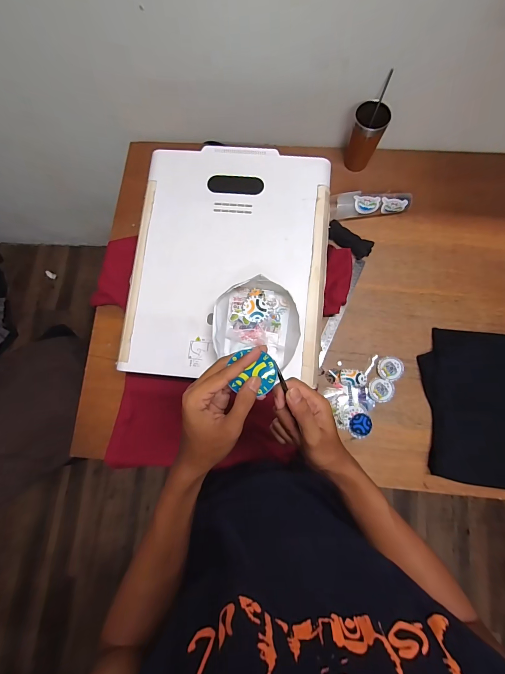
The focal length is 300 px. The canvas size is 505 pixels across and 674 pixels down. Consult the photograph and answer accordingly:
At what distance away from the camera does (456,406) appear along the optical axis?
70.9 centimetres

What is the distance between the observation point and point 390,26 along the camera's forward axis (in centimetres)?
68.9

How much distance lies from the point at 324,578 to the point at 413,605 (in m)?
0.083

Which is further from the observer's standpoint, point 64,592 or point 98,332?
point 64,592

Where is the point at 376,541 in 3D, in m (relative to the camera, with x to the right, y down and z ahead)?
(0.155, 0.255, 0.373)

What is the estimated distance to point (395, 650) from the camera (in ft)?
0.780

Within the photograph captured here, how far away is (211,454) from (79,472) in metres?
1.484

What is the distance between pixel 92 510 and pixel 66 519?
0.136 m

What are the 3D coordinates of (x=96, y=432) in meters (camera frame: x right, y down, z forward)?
(-0.383, 0.233, 0.730)

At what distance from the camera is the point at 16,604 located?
4.572 feet

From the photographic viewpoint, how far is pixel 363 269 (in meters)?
0.785

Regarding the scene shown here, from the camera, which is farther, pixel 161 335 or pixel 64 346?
pixel 64 346

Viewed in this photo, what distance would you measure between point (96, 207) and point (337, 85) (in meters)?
1.486

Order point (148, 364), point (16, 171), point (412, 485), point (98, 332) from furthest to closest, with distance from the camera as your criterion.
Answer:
point (16, 171)
point (98, 332)
point (412, 485)
point (148, 364)

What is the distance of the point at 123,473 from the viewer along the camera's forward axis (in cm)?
147.8

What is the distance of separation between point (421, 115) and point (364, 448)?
94.2 cm

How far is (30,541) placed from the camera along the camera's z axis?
4.709ft

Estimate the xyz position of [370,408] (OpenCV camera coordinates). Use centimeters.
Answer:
(28.5, 17.3, 71.9)

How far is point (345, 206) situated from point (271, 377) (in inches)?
24.27

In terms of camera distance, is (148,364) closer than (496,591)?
Yes

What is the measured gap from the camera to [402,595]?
0.291m

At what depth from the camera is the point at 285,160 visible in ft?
2.149

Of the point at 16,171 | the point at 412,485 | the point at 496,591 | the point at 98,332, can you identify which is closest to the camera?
the point at 412,485
